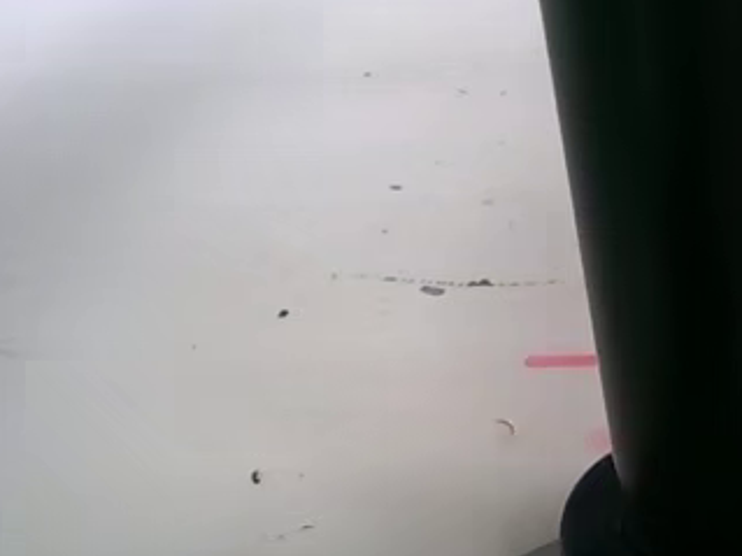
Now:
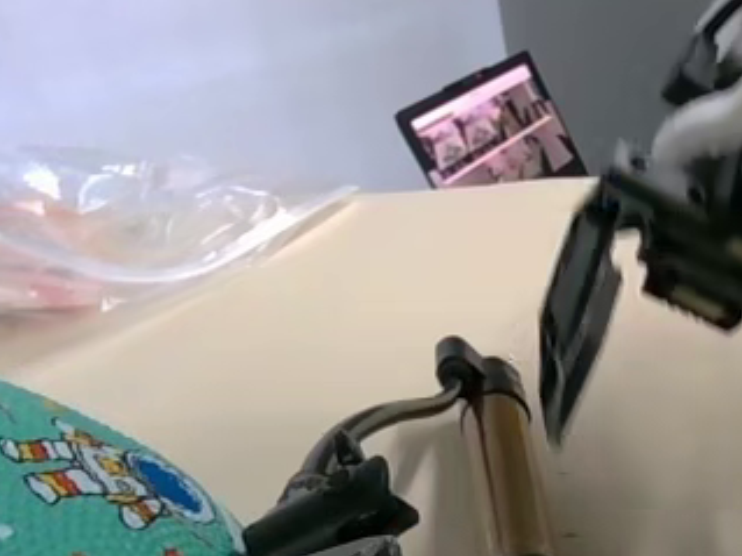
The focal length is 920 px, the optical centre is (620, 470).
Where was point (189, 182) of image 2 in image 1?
out of view
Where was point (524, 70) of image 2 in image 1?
out of view
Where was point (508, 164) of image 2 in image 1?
out of view
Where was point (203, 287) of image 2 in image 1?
out of view
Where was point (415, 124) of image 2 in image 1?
out of view
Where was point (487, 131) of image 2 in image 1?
out of view
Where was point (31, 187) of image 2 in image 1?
out of view
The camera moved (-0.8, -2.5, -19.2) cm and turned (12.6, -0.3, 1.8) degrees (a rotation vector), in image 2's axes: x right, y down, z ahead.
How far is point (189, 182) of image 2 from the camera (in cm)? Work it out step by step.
In image 1: out of view, so can't triangulate
Depth ≈ 68.6 cm
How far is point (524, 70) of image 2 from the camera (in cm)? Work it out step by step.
In image 1: out of view, so can't triangulate
Depth ≈ 115.9 cm
